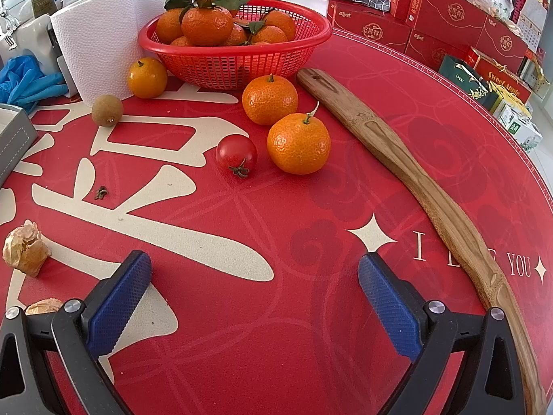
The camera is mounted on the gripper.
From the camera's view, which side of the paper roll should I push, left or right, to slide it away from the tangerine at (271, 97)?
right

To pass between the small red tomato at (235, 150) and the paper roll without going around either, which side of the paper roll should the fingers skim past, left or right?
right

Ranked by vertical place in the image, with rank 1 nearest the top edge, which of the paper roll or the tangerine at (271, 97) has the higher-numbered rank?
the tangerine

